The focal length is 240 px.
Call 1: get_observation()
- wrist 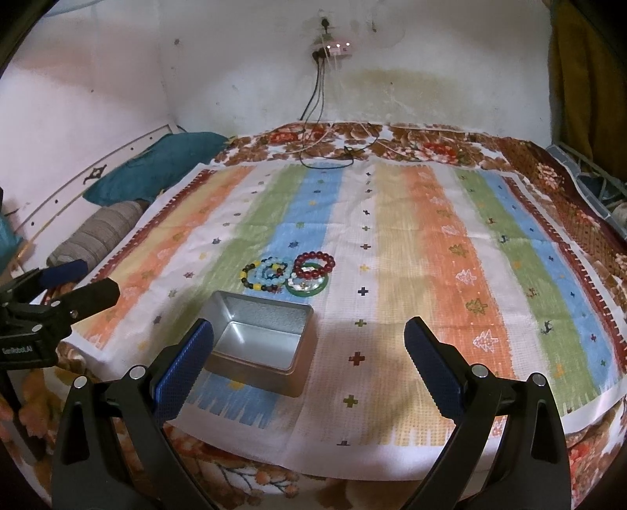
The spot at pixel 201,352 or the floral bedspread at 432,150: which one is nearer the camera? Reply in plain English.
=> Of the floral bedspread at 432,150 and the spot at pixel 201,352, the one nearer the lens is the spot at pixel 201,352.
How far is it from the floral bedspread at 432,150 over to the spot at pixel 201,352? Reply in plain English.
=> The floral bedspread at 432,150 and the spot at pixel 201,352 sit about 97.9cm from each other.
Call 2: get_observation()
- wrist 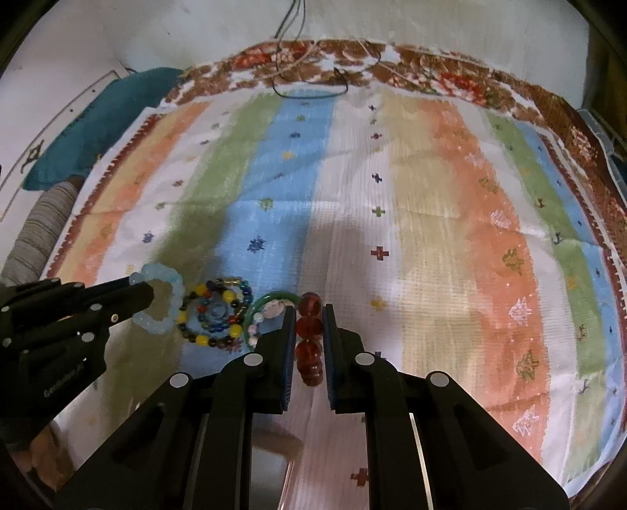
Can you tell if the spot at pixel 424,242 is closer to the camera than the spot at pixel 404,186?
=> yes
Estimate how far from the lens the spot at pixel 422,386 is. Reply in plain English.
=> From where the picture was taken, the spot at pixel 422,386 is about 6.7cm away.
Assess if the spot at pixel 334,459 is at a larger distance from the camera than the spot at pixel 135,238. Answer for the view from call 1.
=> no
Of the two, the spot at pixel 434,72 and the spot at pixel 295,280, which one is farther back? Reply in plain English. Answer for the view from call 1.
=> Seen from the camera, of the spot at pixel 434,72 and the spot at pixel 295,280 the further one is the spot at pixel 434,72.
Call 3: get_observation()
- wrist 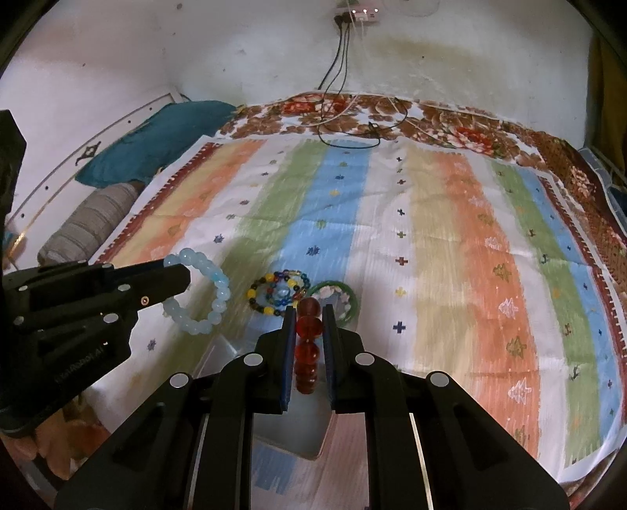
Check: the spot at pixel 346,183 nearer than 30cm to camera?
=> no
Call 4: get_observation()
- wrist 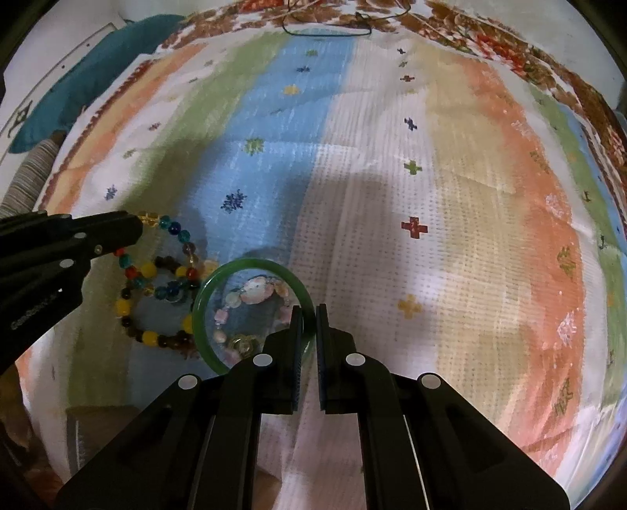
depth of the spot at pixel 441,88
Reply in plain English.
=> In this image, the depth of the spot at pixel 441,88 is roughly 22.9cm.
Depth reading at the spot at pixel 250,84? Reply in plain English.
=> From the lens, the spot at pixel 250,84 is about 25.2cm away.
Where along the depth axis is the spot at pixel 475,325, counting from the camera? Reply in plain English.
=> The camera is separated from the spot at pixel 475,325 by 13.4cm.
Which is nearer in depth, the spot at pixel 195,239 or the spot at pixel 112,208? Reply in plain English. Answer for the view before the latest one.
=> The spot at pixel 195,239 and the spot at pixel 112,208 differ in depth, and the closer of them is the spot at pixel 195,239.
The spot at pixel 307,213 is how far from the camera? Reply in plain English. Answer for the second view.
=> The picture puts the spot at pixel 307,213 at a depth of 29.0cm.
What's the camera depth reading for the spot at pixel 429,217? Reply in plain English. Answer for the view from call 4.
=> In camera coordinates, the spot at pixel 429,217 has a depth of 16.4cm.
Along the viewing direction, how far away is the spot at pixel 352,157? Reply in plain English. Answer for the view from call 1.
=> The distance from the camera to the spot at pixel 352,157 is 82.5cm.
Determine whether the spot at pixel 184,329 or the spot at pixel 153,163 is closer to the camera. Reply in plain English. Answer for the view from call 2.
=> The spot at pixel 184,329 and the spot at pixel 153,163 differ in depth, and the closer of them is the spot at pixel 184,329.
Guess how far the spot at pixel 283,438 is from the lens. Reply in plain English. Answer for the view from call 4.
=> The spot at pixel 283,438 has a depth from the camera of 12.0cm.
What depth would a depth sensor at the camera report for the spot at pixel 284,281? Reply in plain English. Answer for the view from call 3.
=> Along the camera's viewing axis, the spot at pixel 284,281 is 35.5cm out.
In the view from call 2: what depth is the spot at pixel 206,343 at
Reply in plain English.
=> As far as I can tell, the spot at pixel 206,343 is 21.9cm from the camera.
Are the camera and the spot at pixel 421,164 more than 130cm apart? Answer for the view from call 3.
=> no
